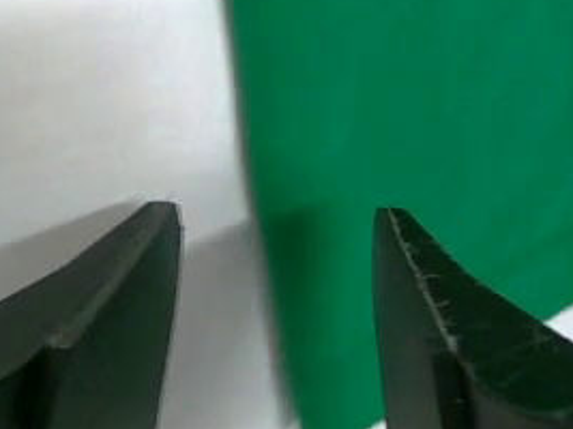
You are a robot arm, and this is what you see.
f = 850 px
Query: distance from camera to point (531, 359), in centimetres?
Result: 8.1
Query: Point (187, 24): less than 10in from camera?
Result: Yes.
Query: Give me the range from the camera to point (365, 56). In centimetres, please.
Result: 16.8
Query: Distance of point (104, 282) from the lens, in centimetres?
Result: 10.6
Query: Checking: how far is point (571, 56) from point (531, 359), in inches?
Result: 5.4
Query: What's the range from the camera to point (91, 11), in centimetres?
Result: 13.6
